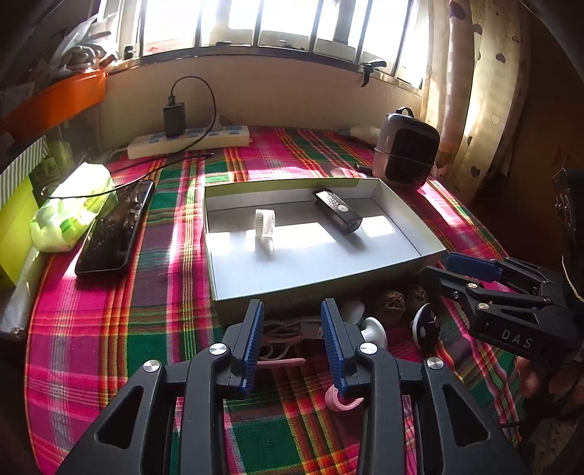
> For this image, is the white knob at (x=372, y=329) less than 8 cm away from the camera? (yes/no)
No
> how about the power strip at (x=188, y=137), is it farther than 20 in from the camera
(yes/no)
No
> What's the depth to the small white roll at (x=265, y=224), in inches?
It's about 8.7 in away.
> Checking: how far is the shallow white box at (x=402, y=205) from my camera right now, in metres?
0.269 m, roughly.
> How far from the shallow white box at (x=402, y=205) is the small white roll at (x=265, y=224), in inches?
It comes to 7.2 in.
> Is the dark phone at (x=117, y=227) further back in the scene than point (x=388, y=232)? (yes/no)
No
